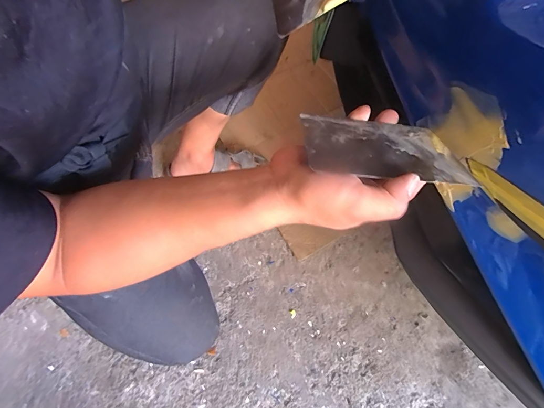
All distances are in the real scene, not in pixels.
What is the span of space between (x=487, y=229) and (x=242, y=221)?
9.77 inches

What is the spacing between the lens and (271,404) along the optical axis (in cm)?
59.0

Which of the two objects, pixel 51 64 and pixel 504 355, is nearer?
pixel 51 64

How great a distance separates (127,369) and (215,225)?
1.755 feet

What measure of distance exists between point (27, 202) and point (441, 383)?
2.420ft

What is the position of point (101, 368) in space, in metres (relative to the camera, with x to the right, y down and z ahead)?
(-0.336, 0.324, 0.605)

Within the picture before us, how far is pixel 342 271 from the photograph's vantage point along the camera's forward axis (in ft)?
2.31

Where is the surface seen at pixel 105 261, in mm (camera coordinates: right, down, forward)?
(-137, 48, 255)

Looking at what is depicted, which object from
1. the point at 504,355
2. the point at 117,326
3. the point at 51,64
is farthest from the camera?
the point at 117,326

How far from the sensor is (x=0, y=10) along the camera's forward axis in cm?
18.7

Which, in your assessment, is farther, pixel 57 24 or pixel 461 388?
pixel 461 388

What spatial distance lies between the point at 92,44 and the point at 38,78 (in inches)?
2.66

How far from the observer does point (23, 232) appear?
0.22 meters

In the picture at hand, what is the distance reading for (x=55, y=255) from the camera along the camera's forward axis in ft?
0.81

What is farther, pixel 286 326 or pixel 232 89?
pixel 286 326

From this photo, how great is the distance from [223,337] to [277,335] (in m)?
0.11

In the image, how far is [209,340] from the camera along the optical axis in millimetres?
553

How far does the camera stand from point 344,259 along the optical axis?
2.362 feet

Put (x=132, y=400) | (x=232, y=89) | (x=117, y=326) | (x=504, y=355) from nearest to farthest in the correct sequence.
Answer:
(x=504, y=355) → (x=117, y=326) → (x=232, y=89) → (x=132, y=400)

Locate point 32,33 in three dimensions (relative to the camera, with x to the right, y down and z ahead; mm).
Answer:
(-162, -115, 213)

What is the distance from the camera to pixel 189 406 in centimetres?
58.2

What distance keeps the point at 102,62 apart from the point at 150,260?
0.575 ft

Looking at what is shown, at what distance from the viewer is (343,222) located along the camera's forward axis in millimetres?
229
